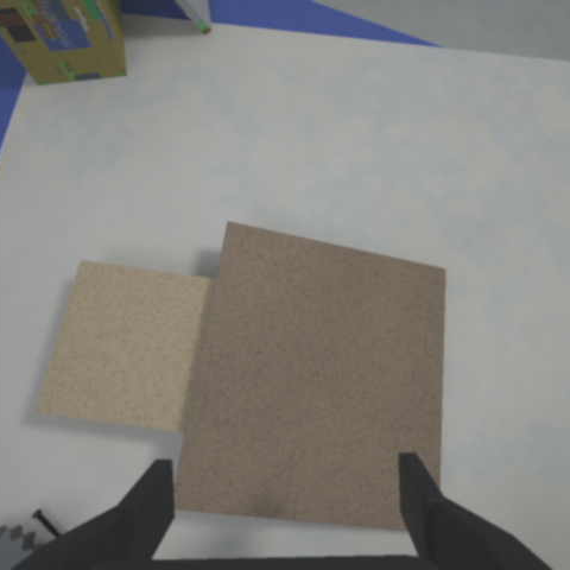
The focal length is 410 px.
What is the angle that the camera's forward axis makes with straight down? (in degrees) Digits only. 17
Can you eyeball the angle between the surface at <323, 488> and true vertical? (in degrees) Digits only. 80
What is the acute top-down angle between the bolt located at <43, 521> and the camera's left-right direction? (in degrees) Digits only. 41
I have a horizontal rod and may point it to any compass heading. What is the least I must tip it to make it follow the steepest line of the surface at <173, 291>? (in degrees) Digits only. 0
